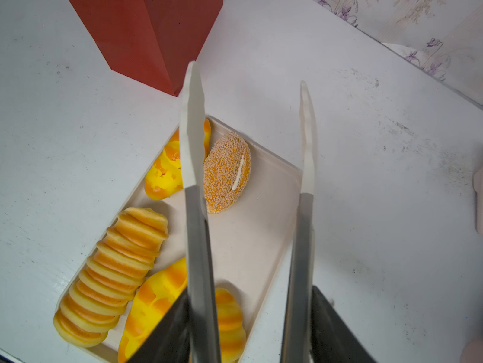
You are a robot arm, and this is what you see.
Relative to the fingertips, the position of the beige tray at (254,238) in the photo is higher.
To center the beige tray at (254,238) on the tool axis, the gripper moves 0.9 centimeters to the right and 11.6 centimeters down.
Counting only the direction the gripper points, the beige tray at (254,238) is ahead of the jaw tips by 16.8 centimeters.
